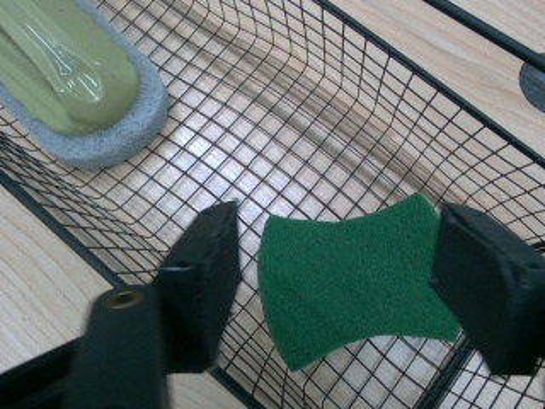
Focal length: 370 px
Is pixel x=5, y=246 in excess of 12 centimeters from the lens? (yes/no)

yes

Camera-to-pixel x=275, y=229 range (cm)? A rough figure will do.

roughly 21 centimeters

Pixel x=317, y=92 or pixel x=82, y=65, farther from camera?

pixel x=317, y=92

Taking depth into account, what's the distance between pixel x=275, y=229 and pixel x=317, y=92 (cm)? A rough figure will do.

roughly 9 centimeters

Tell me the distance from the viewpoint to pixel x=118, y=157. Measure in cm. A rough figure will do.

roughly 22 centimeters

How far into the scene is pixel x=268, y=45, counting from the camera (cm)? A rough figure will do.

roughly 25 centimeters

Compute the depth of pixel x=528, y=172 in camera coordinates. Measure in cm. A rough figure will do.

roughly 22 centimeters

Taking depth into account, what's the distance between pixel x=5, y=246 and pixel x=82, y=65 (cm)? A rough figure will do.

roughly 11 centimeters

